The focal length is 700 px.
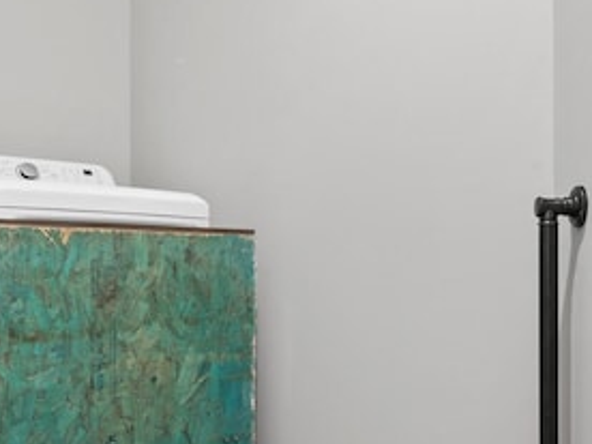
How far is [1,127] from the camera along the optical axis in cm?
235

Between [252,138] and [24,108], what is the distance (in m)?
0.88

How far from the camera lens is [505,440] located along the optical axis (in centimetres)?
146

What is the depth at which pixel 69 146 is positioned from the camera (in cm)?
255

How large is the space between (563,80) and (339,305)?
72 centimetres

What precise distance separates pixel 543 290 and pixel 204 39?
1.48 m

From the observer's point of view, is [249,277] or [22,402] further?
[249,277]

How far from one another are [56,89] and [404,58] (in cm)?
137

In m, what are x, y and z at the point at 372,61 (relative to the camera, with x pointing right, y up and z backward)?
(0.17, 0.38, -1.80)

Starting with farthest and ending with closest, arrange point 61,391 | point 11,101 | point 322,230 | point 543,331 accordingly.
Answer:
1. point 11,101
2. point 322,230
3. point 61,391
4. point 543,331

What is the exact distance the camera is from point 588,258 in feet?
4.06

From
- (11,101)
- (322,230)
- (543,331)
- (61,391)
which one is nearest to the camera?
(543,331)

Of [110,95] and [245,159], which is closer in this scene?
[245,159]

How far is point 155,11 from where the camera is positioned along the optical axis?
2612 mm

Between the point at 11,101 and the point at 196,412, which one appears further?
the point at 11,101

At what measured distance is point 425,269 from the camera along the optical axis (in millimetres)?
1629

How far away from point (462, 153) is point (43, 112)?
1.55 m

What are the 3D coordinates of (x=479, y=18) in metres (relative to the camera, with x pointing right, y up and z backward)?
(0.36, 0.41, -1.58)

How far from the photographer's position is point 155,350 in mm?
1706

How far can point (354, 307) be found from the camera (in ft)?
5.85

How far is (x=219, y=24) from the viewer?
7.55 ft

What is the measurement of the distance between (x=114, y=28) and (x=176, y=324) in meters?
1.44

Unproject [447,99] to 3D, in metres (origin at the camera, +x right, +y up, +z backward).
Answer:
(0.31, 0.26, -1.63)
